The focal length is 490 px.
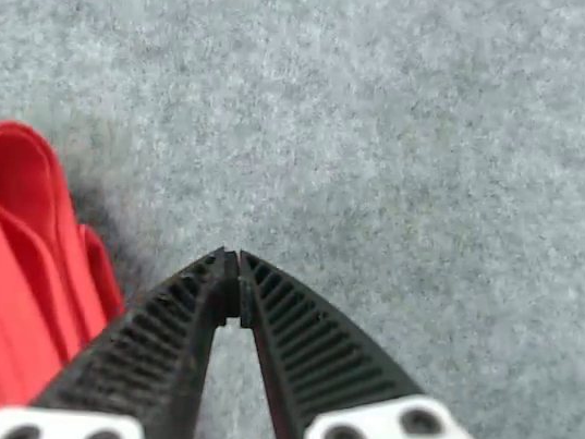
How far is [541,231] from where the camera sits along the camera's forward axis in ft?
0.654

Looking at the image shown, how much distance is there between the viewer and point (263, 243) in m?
0.176

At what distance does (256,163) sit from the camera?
0.181 metres

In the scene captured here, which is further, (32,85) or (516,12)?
(516,12)

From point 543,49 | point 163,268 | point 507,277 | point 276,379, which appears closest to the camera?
point 276,379

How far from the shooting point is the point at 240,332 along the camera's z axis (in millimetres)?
170

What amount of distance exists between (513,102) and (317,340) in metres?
0.157

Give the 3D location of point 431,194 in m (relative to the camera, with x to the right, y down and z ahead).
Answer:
(0.053, -0.010, 0.192)

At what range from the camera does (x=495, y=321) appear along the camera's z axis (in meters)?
0.186

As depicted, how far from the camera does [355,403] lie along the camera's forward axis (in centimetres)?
8.5

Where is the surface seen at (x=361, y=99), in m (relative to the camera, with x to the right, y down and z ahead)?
(0.027, -0.047, 0.195)

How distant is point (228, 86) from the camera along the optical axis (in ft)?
0.606

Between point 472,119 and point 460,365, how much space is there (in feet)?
0.315

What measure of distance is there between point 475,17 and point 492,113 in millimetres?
44

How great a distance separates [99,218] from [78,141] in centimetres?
2.9

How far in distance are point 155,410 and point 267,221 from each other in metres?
0.102

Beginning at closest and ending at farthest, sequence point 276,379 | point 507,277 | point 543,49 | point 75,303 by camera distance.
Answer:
point 276,379, point 75,303, point 507,277, point 543,49

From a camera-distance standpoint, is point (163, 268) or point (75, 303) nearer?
point (75, 303)

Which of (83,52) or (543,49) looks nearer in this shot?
(83,52)

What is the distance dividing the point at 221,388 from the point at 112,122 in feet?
0.328

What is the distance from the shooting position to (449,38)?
0.209 m

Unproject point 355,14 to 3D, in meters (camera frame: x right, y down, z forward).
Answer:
(0.026, -0.084, 0.202)

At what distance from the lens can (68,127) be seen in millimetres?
171
